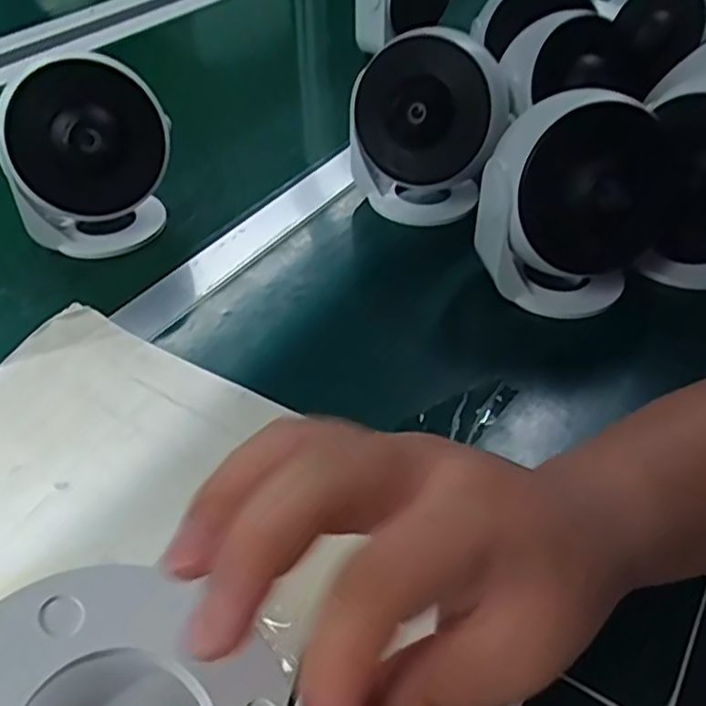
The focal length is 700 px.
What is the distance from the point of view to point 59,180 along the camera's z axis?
1.603ft

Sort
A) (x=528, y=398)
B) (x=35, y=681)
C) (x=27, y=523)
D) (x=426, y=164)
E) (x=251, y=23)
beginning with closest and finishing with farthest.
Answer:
1. (x=35, y=681)
2. (x=27, y=523)
3. (x=528, y=398)
4. (x=426, y=164)
5. (x=251, y=23)

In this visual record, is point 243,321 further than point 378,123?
No

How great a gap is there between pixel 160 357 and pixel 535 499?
31.2 cm

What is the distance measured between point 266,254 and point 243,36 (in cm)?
100.6

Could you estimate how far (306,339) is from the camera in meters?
0.45

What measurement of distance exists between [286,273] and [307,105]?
96.0 centimetres

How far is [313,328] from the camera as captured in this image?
461 mm

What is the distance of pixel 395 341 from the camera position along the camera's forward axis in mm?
457

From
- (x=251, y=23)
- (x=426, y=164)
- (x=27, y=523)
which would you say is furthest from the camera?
(x=251, y=23)

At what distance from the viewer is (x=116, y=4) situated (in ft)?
4.08

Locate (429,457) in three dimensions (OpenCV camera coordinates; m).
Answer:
(0.019, 0.026, 0.171)

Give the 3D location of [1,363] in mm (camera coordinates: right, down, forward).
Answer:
(-218, 6, 431)

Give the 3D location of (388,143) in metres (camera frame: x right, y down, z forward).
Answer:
(0.027, -0.159, 0.530)

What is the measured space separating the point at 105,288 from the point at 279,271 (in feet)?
0.41

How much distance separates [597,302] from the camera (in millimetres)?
482

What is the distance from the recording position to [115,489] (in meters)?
0.37

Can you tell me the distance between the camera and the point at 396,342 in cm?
45.6

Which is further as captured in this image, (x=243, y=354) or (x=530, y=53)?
(x=530, y=53)

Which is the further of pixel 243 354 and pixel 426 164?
pixel 426 164

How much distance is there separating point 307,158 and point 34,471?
3.906 feet

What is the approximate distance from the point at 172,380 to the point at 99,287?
0.12 m

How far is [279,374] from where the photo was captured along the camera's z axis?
0.43m
